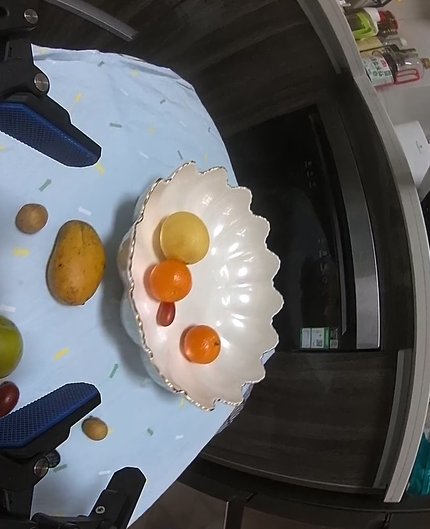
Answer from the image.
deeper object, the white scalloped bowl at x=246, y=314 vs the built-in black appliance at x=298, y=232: The built-in black appliance
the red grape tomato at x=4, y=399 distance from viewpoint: 14.0 centimetres
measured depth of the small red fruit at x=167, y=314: 29.2 centimetres
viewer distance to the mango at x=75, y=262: 19.8 centimetres
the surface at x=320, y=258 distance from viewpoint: 55.5 centimetres
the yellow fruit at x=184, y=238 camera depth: 28.2 centimetres
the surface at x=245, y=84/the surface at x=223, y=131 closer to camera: The surface at x=245, y=84
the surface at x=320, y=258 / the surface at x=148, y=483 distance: 50.8 centimetres
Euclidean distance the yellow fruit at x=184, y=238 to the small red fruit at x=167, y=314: 8.4 centimetres
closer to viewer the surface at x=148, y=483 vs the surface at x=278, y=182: The surface at x=148, y=483
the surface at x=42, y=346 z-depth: 19.0 centimetres
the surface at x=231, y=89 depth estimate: 60.2 centimetres
